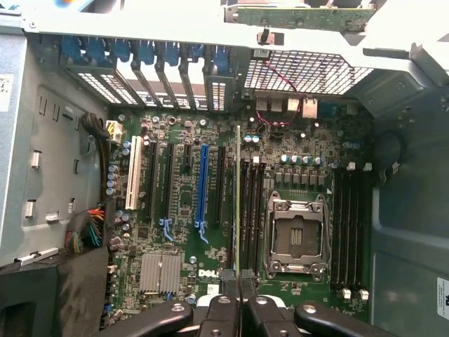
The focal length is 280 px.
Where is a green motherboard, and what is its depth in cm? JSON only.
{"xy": [165, 260], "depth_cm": 32.0}
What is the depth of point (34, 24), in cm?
19.1
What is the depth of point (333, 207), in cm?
33.6
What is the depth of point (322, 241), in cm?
32.7
